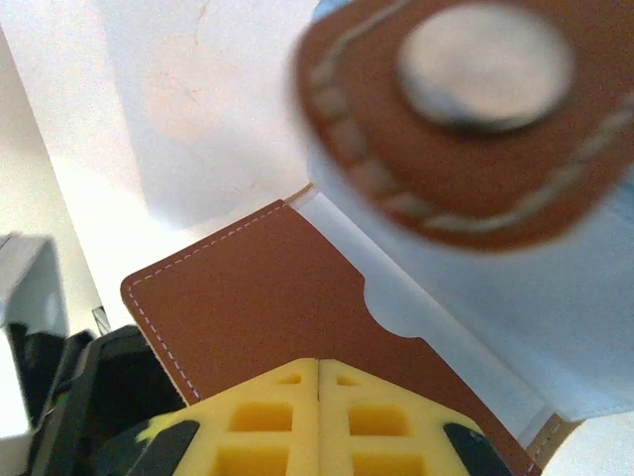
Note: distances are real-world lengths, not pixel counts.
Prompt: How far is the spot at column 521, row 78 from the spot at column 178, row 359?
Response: 10.5 cm

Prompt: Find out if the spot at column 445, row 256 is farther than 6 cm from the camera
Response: yes

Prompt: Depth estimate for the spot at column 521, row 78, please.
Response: 8.6 cm

